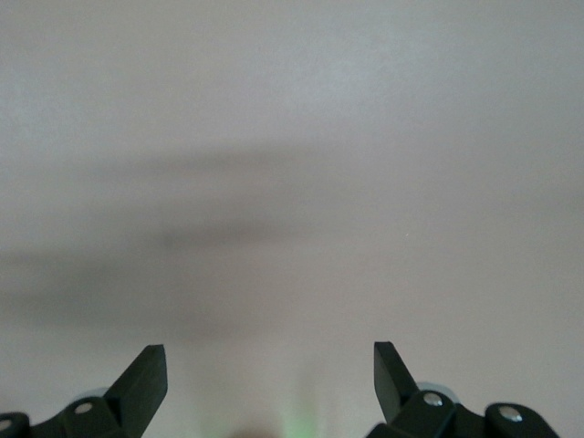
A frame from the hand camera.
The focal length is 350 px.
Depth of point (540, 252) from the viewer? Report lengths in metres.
~0.546 m

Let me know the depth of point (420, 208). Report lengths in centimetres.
~52.2 cm

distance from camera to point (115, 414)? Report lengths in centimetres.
~11.1 cm

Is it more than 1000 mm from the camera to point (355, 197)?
nope

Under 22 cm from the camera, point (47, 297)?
nope

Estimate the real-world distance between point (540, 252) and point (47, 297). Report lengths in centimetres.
~77.8 cm

